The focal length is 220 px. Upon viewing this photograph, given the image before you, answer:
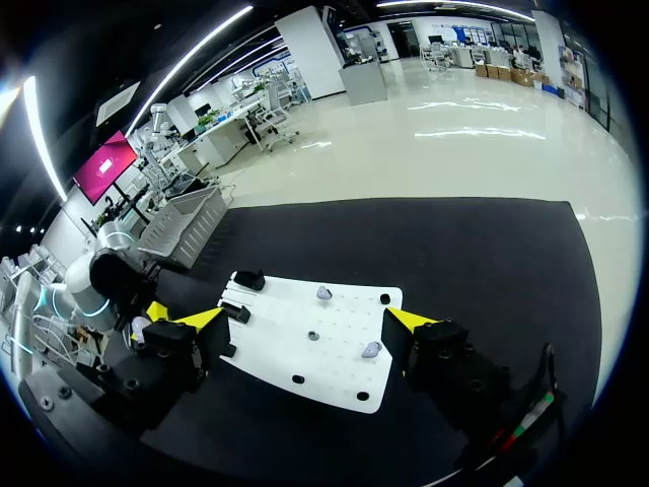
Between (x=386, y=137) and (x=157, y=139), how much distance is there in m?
2.891

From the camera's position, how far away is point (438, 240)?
0.278 meters

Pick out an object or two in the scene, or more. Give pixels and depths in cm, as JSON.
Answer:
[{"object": "board", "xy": [315, 344], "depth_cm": 24.6}]

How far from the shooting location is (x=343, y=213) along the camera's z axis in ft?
1.287

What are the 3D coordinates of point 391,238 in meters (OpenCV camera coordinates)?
(0.122, 0.003, 0.314)

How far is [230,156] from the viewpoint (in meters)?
3.728

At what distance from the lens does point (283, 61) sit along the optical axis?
4610 mm

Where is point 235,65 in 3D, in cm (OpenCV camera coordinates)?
(-236.3, -528.9, 471.6)

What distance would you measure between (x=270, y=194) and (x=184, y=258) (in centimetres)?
179.6

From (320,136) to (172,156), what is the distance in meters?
3.177

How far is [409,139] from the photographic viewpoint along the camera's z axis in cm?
192.5

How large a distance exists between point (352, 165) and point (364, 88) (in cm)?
226.8

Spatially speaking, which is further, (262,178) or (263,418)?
(262,178)

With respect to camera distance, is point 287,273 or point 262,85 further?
point 262,85

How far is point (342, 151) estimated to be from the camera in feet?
7.316

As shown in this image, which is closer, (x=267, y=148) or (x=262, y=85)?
(x=267, y=148)

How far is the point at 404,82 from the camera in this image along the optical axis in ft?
11.662

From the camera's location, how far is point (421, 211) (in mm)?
325
